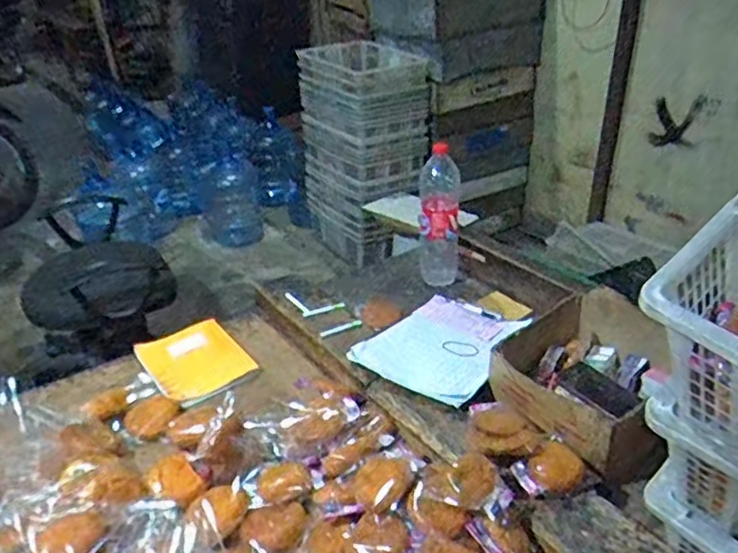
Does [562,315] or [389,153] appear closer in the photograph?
[562,315]

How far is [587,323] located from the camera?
1096mm

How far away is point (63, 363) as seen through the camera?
7.143 ft

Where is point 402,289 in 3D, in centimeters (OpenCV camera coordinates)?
(8.8, 3.3, 157.7)

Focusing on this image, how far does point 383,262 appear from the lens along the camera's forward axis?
9.194 ft

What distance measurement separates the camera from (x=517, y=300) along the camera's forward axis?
1.376 m

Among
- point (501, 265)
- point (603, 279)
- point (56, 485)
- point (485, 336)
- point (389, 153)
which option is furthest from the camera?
point (389, 153)

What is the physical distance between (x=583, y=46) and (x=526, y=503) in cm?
223.4

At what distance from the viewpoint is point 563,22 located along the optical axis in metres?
2.549

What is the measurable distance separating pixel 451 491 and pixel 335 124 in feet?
7.259

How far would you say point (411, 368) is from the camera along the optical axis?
106.0cm

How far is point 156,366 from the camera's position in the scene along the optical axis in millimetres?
1194

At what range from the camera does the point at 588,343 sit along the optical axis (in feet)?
3.615

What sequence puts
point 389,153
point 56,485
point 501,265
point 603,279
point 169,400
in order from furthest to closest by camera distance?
point 389,153, point 603,279, point 501,265, point 169,400, point 56,485

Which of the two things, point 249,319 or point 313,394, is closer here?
point 313,394

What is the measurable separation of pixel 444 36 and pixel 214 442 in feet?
6.962

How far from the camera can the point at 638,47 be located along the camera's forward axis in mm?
2309

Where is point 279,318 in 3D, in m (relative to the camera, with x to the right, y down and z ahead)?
(-0.185, 0.087, 1.281)

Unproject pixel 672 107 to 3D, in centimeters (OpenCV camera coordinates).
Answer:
(125.5, -69.7, 245.7)

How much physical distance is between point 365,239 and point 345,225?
0.123m

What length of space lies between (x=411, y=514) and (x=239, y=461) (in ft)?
0.917

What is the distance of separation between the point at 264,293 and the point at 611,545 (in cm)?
84.0

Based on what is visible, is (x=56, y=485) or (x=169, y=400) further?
(x=169, y=400)
